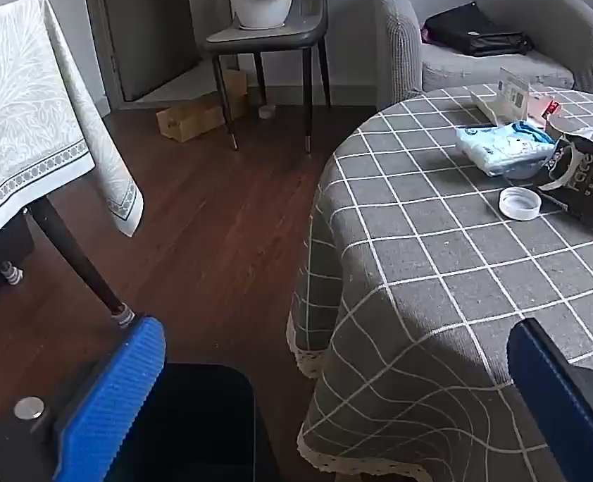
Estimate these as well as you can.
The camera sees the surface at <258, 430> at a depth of 44.6 cm.
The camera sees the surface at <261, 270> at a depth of 106.6 cm.
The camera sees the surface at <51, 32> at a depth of 51.9 cm.
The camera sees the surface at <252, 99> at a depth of 193.2 cm.
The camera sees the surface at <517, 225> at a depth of 27.3 cm.
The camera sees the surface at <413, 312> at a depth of 22.6 cm.
